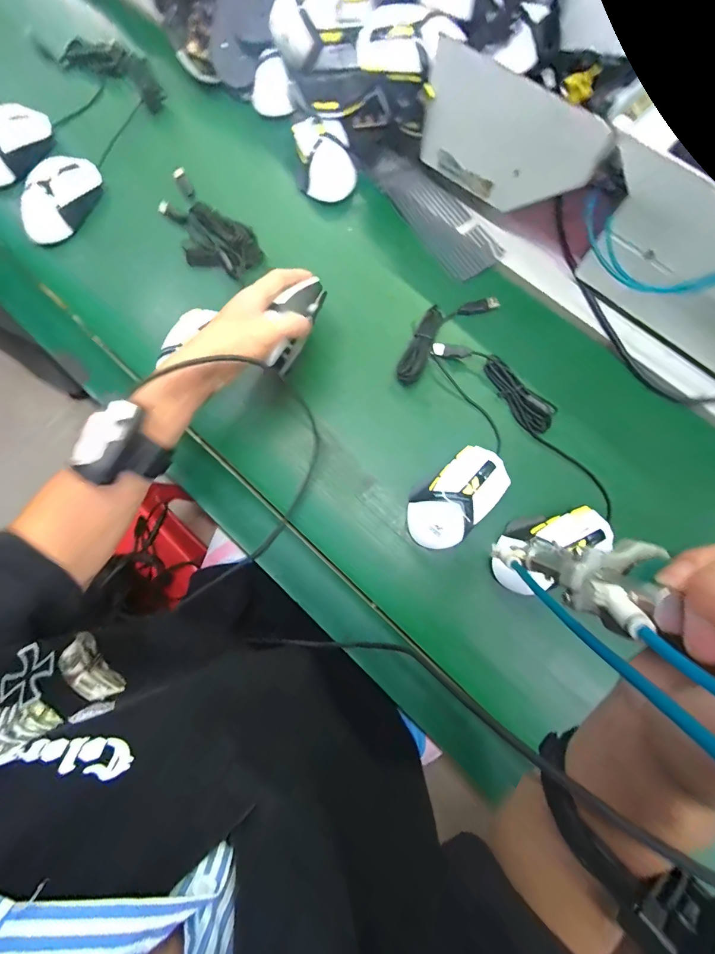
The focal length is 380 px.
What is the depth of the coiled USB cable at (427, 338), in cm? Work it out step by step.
Endpoints: (399, 383), (494, 297)
Real size: about 15.1 cm
Size in pixels = sqrt((494 - 399)^2 + (383 - 297)^2) = 128 px
Depth = focal length * real size / size in pixels = 380 * 15.1 / 128 = 44.8 cm
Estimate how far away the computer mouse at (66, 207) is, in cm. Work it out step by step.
Endpoints: (57, 155), (57, 245)
Real size: about 11.7 cm
Size in pixels = 245 - 155 = 90 px
Depth = focal length * real size / size in pixels = 380 * 11.7 / 90 = 49.4 cm
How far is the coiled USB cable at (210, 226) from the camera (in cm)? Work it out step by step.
Endpoints: (172, 176), (264, 257)
Real size: about 15.7 cm
Size in pixels = sqrt((264 - 172)^2 + (257 - 176)^2) = 123 px
Depth = focal length * real size / size in pixels = 380 * 15.7 / 123 = 48.5 cm
